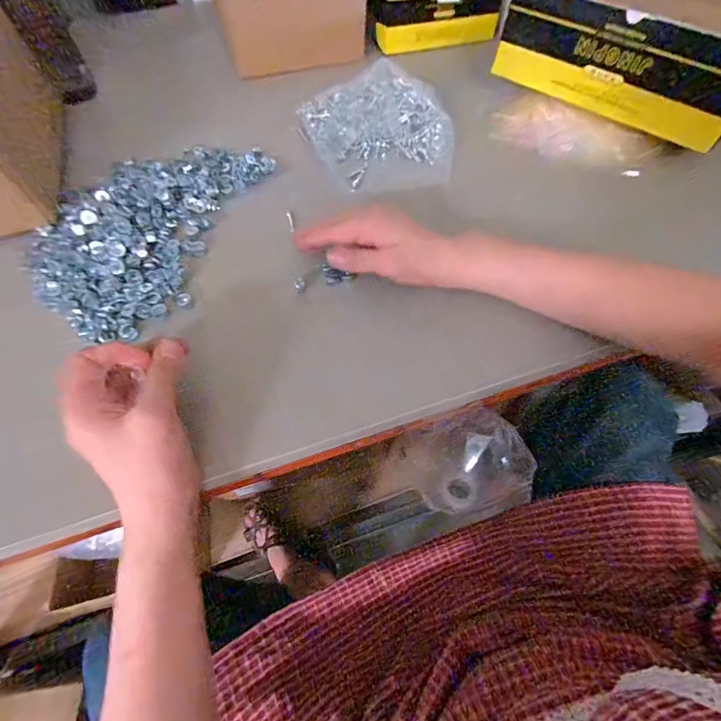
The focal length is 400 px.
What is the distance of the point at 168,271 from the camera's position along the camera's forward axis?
1.334 feet

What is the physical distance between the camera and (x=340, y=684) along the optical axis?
395 mm

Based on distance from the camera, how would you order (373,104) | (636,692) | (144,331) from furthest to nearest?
1. (373,104)
2. (144,331)
3. (636,692)

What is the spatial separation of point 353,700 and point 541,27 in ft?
2.601

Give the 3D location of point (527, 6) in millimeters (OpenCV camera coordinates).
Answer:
(208, -441, 496)

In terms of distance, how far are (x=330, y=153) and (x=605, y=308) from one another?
37.9cm

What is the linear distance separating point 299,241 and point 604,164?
39.9cm

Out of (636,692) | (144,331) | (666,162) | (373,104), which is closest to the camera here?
(636,692)

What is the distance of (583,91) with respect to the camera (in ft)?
1.649

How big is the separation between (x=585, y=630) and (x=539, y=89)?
24.92 inches

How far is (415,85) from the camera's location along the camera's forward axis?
548 mm

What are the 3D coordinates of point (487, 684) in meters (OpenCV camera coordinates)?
(0.117, 0.298, 0.366)

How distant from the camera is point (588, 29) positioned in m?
0.472

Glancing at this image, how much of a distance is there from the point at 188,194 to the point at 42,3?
1.267 ft

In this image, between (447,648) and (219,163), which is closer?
(447,648)

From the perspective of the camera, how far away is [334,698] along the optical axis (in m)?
0.386

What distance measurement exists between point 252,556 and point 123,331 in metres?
0.286

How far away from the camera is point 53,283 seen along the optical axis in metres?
0.396

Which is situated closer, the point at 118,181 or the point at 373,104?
the point at 118,181

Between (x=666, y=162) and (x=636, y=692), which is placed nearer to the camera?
(x=636, y=692)

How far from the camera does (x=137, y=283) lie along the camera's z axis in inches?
15.56

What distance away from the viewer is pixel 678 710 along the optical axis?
0.625 feet

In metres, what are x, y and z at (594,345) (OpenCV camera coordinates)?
(0.211, -0.014, 0.359)
